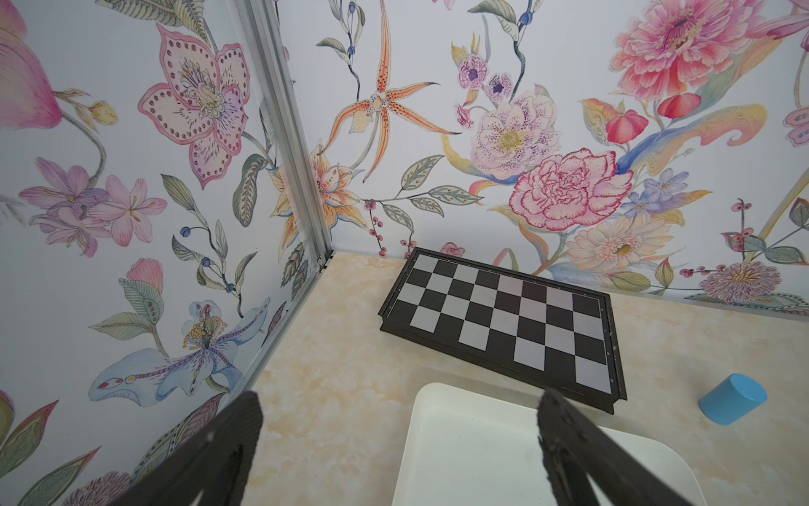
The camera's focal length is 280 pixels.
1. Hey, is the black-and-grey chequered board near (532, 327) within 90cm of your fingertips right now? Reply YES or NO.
YES
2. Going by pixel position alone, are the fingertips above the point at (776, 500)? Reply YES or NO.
YES
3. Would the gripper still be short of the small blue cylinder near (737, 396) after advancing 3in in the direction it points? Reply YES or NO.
YES
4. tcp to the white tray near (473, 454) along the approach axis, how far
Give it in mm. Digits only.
122
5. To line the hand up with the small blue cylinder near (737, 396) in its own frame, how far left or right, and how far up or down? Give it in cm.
36.0 right and 18.2 down
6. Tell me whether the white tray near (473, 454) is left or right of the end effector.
right
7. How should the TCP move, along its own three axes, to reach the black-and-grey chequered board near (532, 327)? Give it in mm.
182 right, 183 down and 241 forward
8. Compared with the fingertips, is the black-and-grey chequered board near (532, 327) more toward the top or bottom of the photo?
top
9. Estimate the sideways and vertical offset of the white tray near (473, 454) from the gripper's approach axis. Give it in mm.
81 right and 248 down
